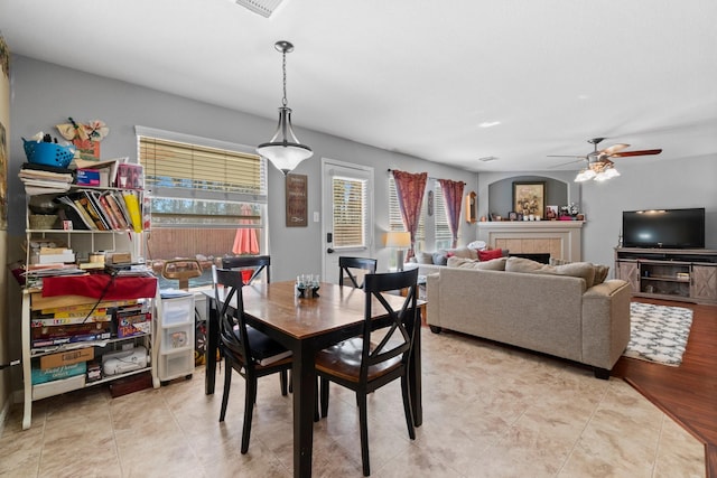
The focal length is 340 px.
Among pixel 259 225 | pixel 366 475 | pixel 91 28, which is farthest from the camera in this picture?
pixel 259 225

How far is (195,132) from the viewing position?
10.9ft

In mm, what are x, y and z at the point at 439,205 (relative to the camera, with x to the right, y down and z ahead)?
(1582, -655, 6590)

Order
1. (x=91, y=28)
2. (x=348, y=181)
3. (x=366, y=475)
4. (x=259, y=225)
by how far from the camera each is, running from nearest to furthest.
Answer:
(x=366, y=475) → (x=91, y=28) → (x=259, y=225) → (x=348, y=181)

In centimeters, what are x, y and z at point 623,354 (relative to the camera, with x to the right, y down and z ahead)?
(256, 112, 327)

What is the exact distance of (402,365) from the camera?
1.95m

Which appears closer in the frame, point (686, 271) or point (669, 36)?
point (669, 36)

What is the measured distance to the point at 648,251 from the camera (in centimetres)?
587

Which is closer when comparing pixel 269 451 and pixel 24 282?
pixel 269 451

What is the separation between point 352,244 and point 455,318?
1846 mm

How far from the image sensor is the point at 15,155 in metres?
2.45

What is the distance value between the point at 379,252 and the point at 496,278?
7.35 ft

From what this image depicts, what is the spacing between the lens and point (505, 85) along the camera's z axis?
304 centimetres

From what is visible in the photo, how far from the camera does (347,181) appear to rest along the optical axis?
4.84 m

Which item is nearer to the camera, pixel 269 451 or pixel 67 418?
pixel 269 451

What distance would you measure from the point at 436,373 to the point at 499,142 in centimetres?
362

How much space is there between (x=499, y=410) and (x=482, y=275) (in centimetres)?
142

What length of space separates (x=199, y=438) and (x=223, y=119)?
2906 mm

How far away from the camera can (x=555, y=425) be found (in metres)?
2.11

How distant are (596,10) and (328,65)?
1.77 m

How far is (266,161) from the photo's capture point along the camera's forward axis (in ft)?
12.5

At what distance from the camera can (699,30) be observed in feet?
7.23

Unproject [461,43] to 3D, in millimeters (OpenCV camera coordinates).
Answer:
(714, -1366, 2357)
